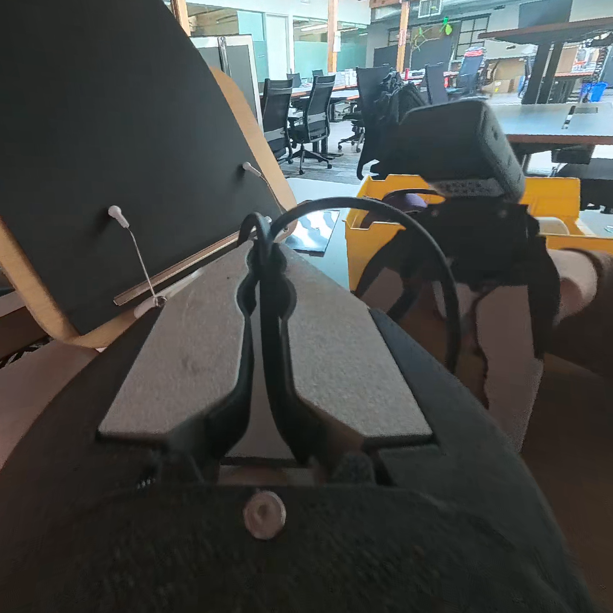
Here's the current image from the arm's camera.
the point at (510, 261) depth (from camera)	20.9 centimeters.
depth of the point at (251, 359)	9.4 centimeters.
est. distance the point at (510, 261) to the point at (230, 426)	19.5 centimeters.
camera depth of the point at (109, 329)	26.0 centimeters.
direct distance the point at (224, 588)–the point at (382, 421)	3.8 centimeters.
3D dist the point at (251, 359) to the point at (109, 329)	22.0 centimeters.
